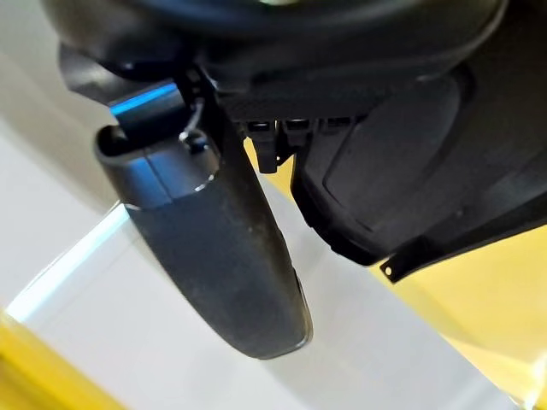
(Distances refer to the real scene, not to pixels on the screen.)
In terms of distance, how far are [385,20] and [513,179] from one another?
109 mm

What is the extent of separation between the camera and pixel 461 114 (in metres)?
0.108

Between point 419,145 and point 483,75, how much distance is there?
0.127 feet

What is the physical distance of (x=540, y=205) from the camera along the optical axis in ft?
0.351

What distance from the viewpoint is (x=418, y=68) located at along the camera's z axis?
51 millimetres

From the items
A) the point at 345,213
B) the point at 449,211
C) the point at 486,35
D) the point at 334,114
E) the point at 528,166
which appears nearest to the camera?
the point at 486,35

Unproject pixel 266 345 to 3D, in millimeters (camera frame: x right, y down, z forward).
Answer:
(-2, 40, 78)

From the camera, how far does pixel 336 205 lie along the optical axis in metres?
0.216

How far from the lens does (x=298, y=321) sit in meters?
0.078

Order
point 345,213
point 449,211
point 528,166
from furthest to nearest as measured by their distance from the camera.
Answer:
point 345,213 → point 449,211 → point 528,166

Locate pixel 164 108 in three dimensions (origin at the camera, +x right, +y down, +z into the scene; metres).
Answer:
(-0.020, -0.020, 0.049)

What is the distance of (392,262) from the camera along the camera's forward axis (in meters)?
0.193

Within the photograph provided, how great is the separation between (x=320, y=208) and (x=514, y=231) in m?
0.137

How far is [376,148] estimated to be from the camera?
0.150 metres

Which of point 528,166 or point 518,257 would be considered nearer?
point 528,166

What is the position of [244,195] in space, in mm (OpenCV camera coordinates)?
(-6, -4, 55)

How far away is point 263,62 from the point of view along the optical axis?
0.048 meters

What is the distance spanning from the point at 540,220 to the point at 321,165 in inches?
5.01

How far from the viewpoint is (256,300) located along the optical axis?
66 millimetres

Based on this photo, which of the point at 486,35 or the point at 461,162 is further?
the point at 461,162

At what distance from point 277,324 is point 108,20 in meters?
0.075

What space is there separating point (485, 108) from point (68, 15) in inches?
5.14

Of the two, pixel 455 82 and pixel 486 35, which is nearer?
pixel 486 35
